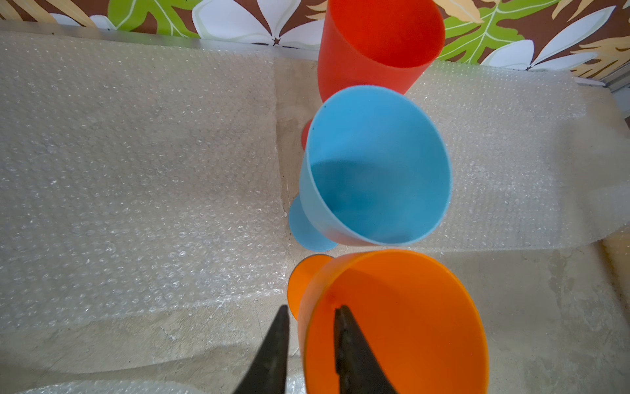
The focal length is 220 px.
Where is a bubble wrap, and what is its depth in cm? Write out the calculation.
Position in the image: (143, 214)
Edge pixels: (143, 45), (143, 311)
Apparent size = 311 - 45 = 266 px
True size: about 30.4 cm
Distance from the camera = focal length * true size / apparent size = 220 * 30.4 / 266 = 25.1 cm
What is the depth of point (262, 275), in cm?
24.3
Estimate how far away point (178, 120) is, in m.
0.27
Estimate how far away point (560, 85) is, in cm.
42.8
